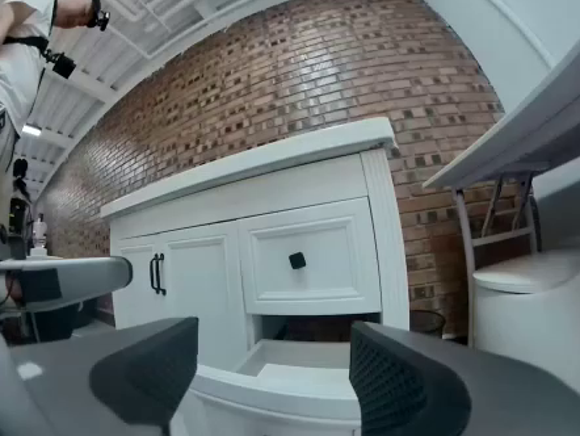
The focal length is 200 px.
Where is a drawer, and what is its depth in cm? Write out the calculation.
Position in the image: (307, 260)
Edge pixels: (241, 269), (375, 254)
Span in the image = √((375 - 241)² + (269 - 254)²) = 135 px
True span ≈ 28.4 cm
Depth = focal length · true span / span in the image = 200 · 28.4 / 135 = 42.1 cm
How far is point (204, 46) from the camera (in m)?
1.316
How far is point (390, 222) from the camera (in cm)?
33.3
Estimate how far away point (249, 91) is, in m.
1.063
